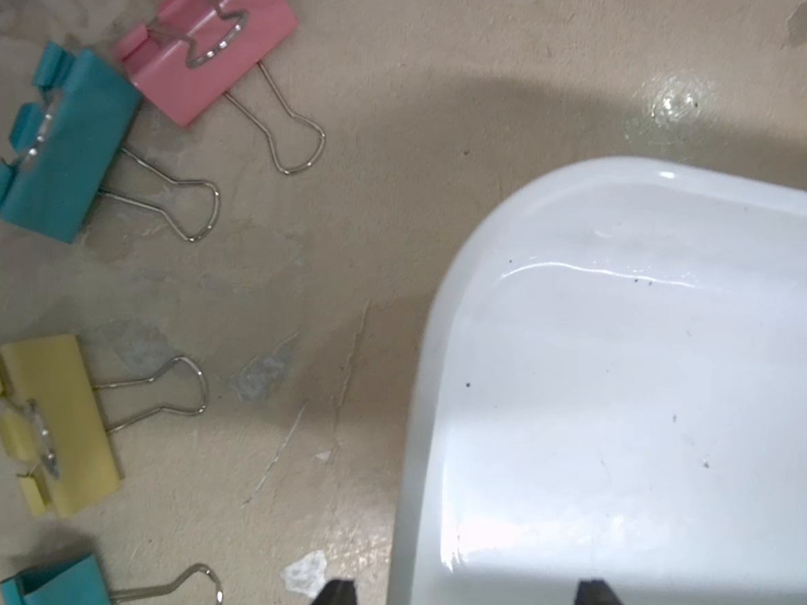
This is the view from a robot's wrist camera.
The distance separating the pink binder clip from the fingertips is 16 cm.
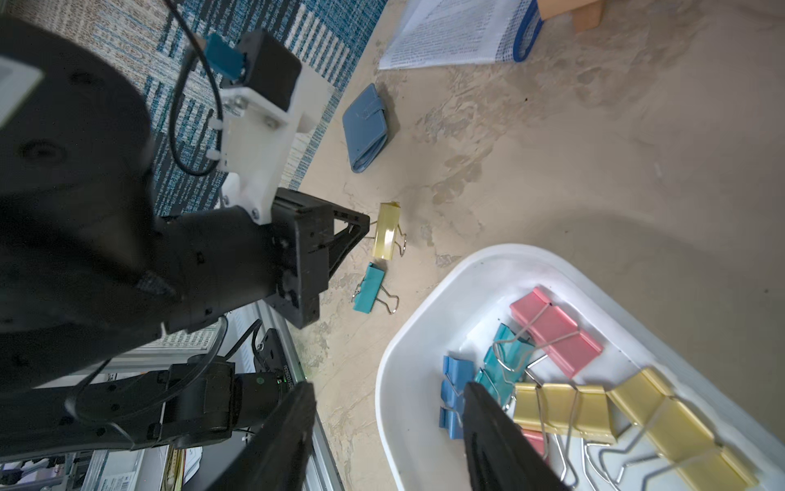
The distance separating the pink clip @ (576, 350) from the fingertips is 14 cm.
